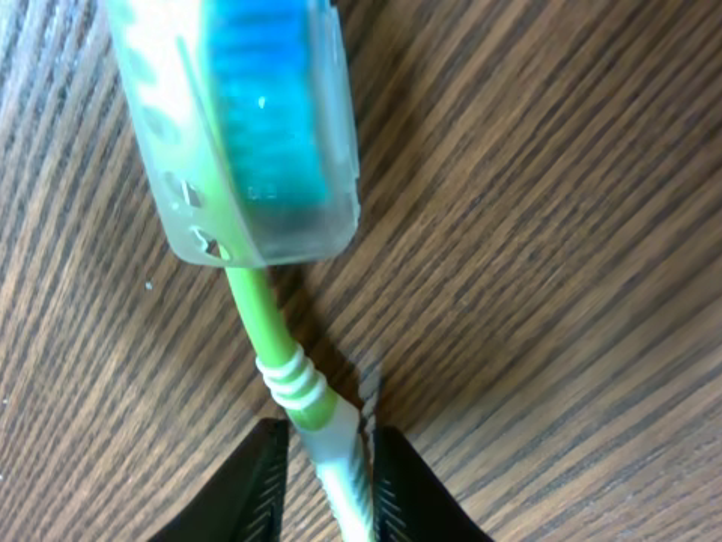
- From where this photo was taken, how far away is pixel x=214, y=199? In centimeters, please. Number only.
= 6.3
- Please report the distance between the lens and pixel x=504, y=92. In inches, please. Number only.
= 2.7
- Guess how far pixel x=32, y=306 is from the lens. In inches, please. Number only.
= 3.3
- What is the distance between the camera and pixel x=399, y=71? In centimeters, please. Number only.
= 6.6
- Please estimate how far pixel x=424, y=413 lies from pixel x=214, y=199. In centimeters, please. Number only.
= 5.9
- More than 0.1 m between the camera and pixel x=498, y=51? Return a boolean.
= false
